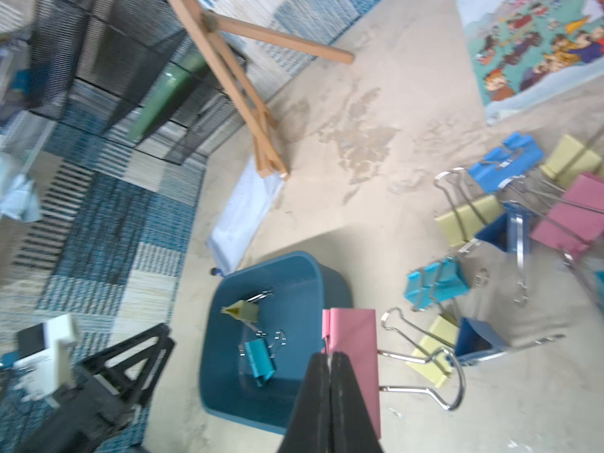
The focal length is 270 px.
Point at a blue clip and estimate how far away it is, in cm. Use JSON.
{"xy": [512, 159], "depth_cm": 22.8}
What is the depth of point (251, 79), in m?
0.66
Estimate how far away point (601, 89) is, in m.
0.22
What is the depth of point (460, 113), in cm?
30.0
